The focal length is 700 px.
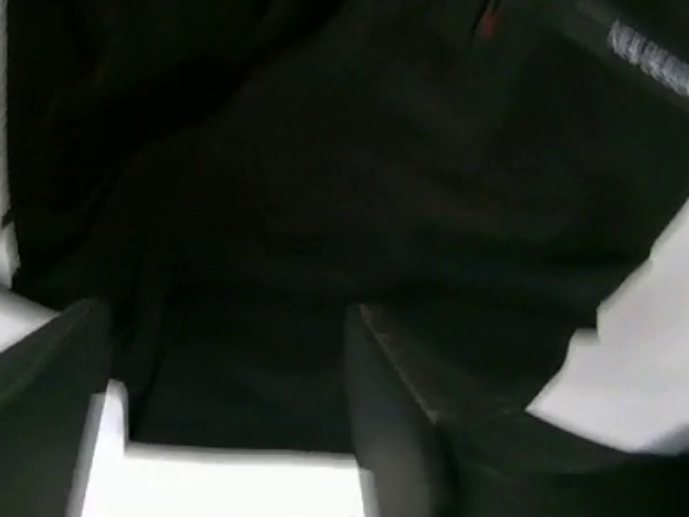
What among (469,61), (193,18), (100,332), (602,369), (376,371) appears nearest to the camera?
(376,371)

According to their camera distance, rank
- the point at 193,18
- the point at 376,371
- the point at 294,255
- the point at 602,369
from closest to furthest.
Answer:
the point at 376,371
the point at 193,18
the point at 294,255
the point at 602,369

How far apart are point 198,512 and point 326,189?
0.222 m

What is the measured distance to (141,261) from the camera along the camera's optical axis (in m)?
0.269

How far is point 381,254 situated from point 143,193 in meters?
0.103

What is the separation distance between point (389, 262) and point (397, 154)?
0.051 metres

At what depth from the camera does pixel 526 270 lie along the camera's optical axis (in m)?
0.323

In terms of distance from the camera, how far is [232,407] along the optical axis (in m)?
0.328

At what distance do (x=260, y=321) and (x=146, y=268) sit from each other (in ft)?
0.190

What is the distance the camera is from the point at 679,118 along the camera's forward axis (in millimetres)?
292

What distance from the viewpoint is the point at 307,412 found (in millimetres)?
344

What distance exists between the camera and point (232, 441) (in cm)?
34.5

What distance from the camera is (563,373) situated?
401mm

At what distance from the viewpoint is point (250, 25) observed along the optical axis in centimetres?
22.8

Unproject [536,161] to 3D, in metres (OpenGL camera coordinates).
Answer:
(0.076, 0.039, -0.291)

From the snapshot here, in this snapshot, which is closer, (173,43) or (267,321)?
(173,43)

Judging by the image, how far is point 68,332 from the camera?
0.117 m

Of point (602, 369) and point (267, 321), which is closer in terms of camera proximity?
point (267, 321)

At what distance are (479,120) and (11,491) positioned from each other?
22.3cm

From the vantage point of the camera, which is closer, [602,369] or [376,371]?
[376,371]

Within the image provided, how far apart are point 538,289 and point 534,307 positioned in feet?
0.034

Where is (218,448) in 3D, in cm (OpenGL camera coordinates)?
(-6.4, -9.5, -34.7)

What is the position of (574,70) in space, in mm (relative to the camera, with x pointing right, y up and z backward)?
(84, 70, -270)
